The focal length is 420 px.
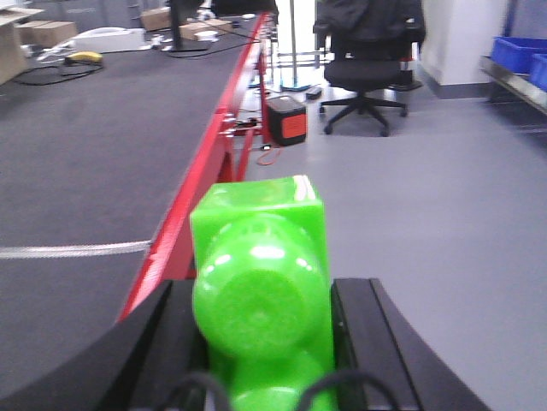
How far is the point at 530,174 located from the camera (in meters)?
2.281

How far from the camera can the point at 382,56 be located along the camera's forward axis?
118.16 inches

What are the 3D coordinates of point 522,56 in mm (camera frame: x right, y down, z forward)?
(1534, -769, 2587)

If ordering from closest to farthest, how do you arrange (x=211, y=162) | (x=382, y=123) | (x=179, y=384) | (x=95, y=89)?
(x=179, y=384)
(x=211, y=162)
(x=95, y=89)
(x=382, y=123)

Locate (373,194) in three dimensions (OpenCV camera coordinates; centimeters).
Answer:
(57.3, 4.6, 223.6)

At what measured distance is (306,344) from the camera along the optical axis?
9.7 centimetres

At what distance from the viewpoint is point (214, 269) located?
0.300ft

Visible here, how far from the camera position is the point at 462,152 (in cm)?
254.5

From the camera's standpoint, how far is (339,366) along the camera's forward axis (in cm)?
9.9

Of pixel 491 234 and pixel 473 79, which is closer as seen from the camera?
pixel 491 234

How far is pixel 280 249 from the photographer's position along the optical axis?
94 mm

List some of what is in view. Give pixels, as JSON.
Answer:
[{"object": "thin dark cable", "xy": [335, 380]}]

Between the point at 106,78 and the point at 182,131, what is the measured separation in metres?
0.740

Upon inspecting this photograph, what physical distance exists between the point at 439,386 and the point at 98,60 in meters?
2.109

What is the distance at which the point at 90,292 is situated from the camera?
2.020 ft

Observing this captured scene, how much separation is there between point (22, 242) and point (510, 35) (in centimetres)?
328.5

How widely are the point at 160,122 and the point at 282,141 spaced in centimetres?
162.2

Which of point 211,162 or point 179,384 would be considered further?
point 211,162
